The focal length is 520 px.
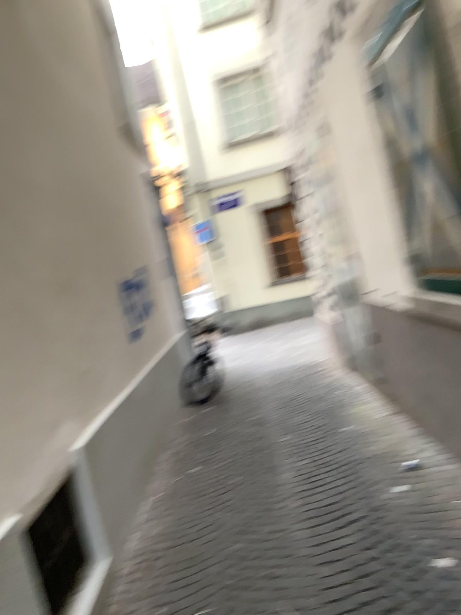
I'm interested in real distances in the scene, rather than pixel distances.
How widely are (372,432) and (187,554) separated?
187 centimetres

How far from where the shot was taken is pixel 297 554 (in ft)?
8.66

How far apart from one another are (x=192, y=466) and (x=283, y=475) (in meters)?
0.82

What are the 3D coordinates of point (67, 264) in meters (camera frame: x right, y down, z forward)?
(-1.00, -0.25, 3.15)

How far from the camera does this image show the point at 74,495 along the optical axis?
8.38 ft

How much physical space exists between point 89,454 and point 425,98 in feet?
8.12

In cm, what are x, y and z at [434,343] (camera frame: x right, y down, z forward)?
(128, 24, 326)

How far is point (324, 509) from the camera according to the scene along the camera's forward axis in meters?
3.04

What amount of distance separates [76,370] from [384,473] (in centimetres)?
202

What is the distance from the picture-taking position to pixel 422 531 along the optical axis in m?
2.56

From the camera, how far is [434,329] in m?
3.24

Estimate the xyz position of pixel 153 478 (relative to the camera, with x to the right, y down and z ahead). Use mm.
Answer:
(-594, 1317, 3945)

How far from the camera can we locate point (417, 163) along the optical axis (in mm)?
2807

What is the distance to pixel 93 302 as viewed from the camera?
11.9 ft

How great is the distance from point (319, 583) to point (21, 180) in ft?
8.18

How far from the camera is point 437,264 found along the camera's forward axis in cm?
288

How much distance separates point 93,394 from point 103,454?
1.34 ft

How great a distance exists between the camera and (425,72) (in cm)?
250
